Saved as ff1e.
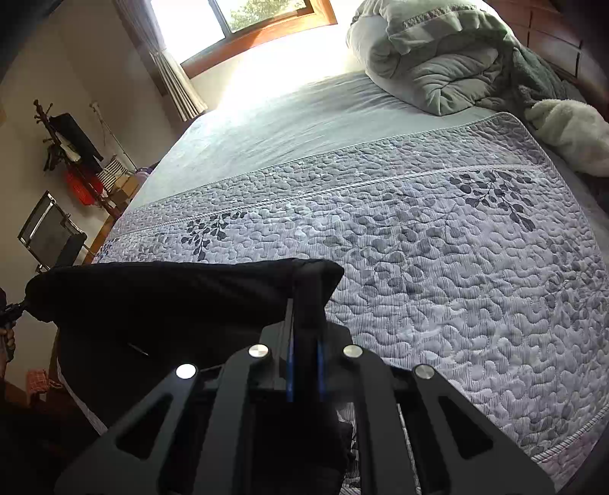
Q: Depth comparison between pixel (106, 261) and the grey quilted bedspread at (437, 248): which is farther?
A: pixel (106, 261)
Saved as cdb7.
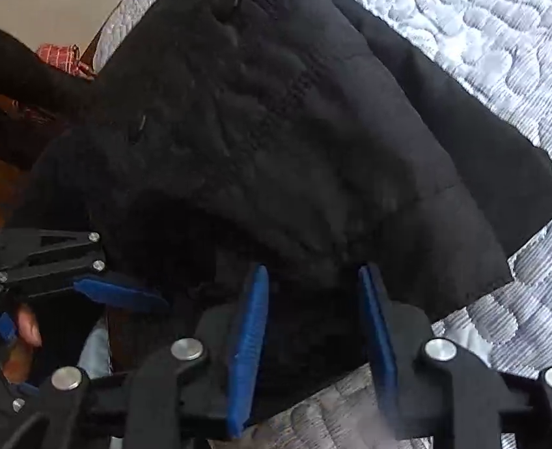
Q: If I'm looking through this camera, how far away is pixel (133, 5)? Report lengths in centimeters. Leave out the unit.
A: 58.2
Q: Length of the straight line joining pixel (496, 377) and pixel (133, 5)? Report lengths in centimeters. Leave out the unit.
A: 71.4
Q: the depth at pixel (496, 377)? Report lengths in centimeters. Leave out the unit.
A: 6.8
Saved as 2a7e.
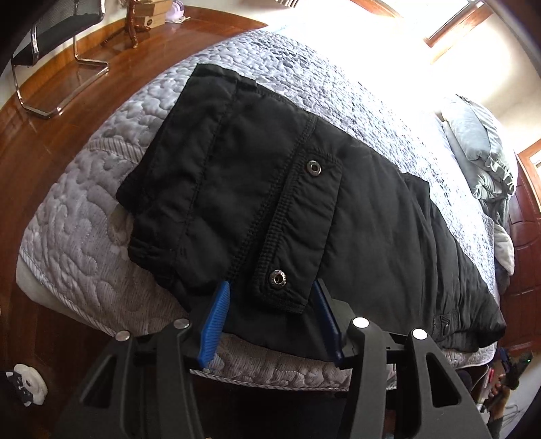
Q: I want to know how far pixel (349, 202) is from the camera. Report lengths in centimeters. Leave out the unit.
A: 15.4
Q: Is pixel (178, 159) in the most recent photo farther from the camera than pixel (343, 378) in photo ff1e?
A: yes
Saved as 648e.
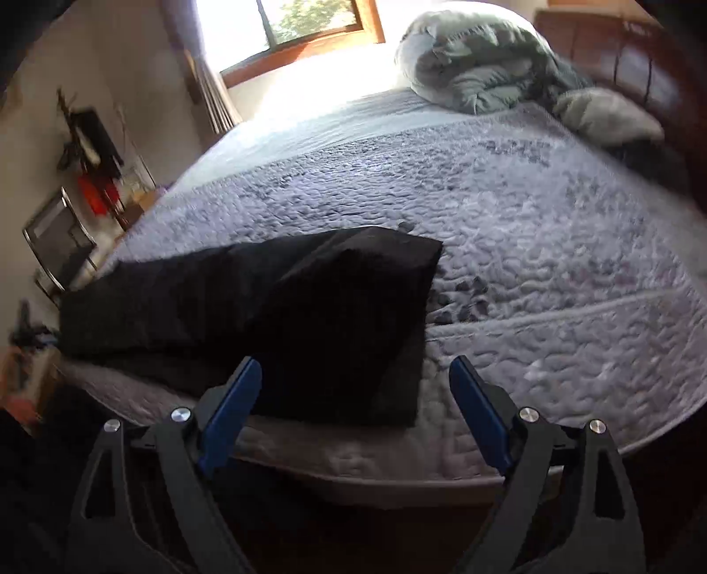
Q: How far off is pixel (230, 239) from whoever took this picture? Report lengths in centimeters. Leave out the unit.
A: 44.4
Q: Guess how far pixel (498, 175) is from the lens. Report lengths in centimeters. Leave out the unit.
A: 39.0
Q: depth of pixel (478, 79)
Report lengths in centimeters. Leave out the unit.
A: 64.7
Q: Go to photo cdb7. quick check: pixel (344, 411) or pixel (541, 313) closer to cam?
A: pixel (541, 313)
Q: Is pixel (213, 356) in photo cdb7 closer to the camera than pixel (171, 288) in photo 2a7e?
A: yes
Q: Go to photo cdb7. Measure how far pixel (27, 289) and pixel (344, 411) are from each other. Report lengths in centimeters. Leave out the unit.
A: 18.4
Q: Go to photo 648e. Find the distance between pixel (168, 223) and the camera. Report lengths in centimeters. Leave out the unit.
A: 62.0
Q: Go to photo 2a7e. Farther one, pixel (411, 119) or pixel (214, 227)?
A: pixel (411, 119)
